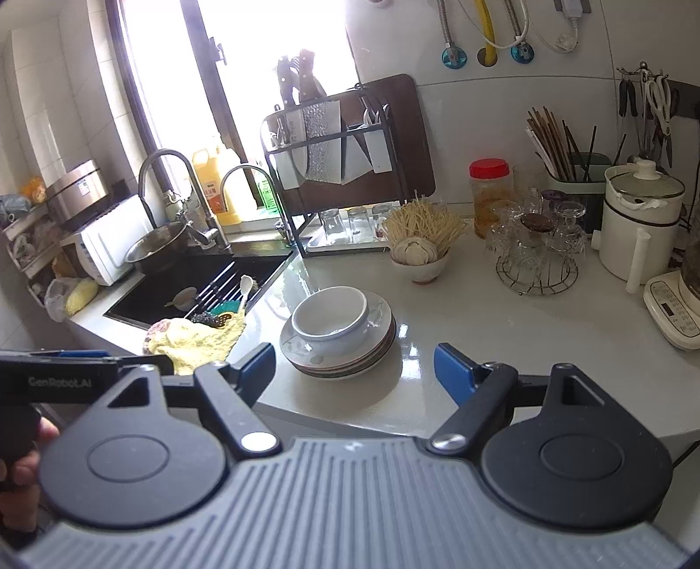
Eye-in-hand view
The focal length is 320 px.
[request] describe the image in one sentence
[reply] A gripper is held in front of a light kitchen counter with stacked dishes, glasses, a knife and cutting board rack, a white electric pot, and a dark sink by a window.
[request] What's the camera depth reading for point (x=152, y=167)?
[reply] Judging by eye, point (x=152, y=167) is 1294mm from the camera.
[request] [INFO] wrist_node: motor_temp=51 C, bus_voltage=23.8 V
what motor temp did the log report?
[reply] 51 C
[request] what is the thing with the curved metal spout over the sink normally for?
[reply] It's a faucet, used to run water for washing and rinsing.
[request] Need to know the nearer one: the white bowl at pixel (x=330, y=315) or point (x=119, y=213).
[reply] Between point (x=119, y=213) and the white bowl at pixel (x=330, y=315), the nearer to the camera turns out to be the white bowl at pixel (x=330, y=315).
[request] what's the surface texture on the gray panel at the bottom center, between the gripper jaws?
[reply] It has parallel raised ridges running along it.
